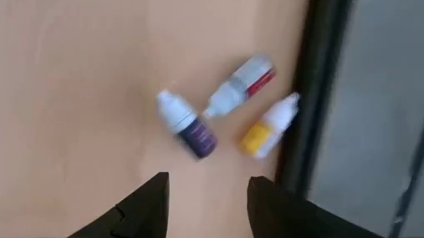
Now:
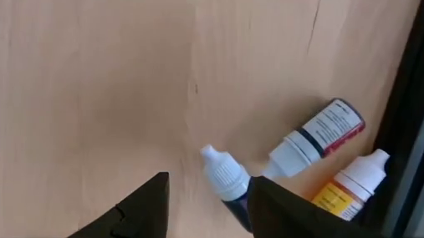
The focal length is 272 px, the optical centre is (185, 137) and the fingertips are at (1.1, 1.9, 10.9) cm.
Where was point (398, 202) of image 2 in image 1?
[303, 134]
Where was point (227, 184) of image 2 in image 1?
[177, 118]
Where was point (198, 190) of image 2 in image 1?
[158, 129]
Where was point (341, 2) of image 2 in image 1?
out of view
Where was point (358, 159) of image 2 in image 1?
[277, 102]
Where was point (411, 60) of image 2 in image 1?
[310, 19]
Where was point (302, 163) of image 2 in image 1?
[233, 101]
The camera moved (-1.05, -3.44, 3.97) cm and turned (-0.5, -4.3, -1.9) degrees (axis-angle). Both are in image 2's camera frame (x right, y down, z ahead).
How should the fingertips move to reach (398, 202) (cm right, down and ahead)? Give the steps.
Match in image 1: (303, 134)
Lens distortion: small
Corrected for the turn = (303, 134) rotated by (0.5, 4.3, 1.9) degrees = (328, 136)
Shift in x = 328 - 398 = -70 px
Pixels from centre = 328 - 185 = 143 px
Depth = (focal length × move right - pixels from centre × move ahead) / shift = (272 × (-1.05) - 143 × 3.97) / (-70) = (-285.6 - 567.71) / (-70) = -853.31 / (-70) = 12.2 cm
Right of the camera ≈ 9.7 cm
Down from the camera ≈ 3.0 cm
From the fingertips = (right, down, depth) - fingertips = (9.7, 3.0, 12.2) - (1.1, 1.9, 10.9) = (8.6, 1.1, 1.3) cm
Is that point where the fingertips would close? no
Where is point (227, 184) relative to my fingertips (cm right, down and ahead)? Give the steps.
Match in image 1: (177, 118)
Lens distortion: small
Corrected for the turn = (177, 118) rotated by (0.5, 4.3, 1.9) degrees = (198, 116)
Shift in y = 116 - 184 = -68 px
Pixels from centre = 116 - 137 = -21 px
Depth = (focal length × move down - pixels from centre × move ahead) / shift = (272 × (-3.44) - (-21) × 3.97) / (-68) = (-935.68 - (-83.37)) / (-68) = -852.31 / (-68) = 12.5 cm
Right of the camera = (x - centre x) × depth / focal length = (227 - 185) × 12.5 / 272 = 1.9 cm
Down from the camera = (y - centre y) × depth / focal length = (184 - 137) × 12.5 / 272 = 2.2 cm
From the fingertips = (right, down, depth) - fingertips = (1.9, 2.2, 12.5) - (1.1, 1.9, 10.9) = (0.8, 0.3, 1.6) cm
Is that point where the fingertips would close? maybe
